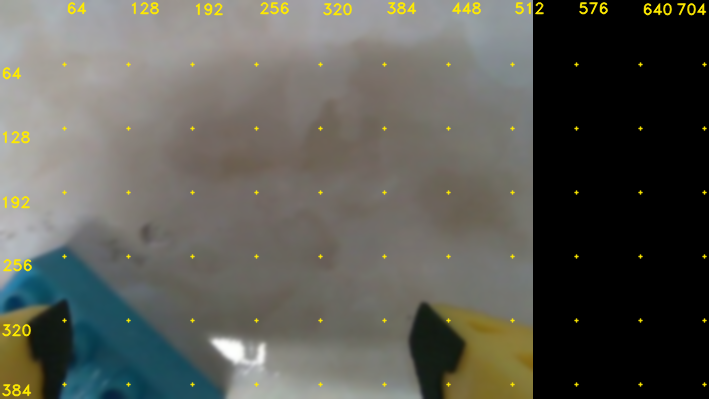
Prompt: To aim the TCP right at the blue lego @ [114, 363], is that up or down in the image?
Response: down

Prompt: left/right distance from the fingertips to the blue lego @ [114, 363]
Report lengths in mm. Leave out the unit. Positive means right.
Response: -30

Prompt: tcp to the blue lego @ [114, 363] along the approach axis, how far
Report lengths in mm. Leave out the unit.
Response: 6

